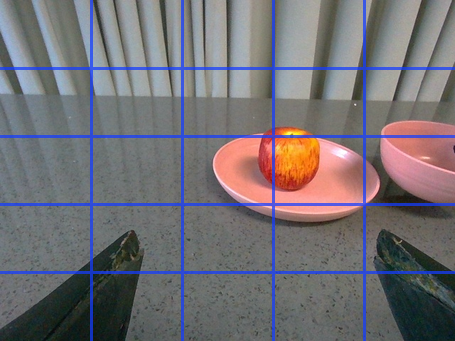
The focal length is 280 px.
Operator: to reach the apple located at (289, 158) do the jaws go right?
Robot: Yes.
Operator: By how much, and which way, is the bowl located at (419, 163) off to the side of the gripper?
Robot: Right by 17.5 cm.
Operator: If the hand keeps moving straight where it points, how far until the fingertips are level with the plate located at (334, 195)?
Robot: ~19.5 cm.
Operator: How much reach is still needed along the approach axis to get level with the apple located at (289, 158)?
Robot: ~19.0 cm.
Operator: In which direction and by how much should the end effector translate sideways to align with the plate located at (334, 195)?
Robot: Right by 11.6 cm.
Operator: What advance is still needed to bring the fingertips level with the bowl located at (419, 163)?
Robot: ~16.0 cm.
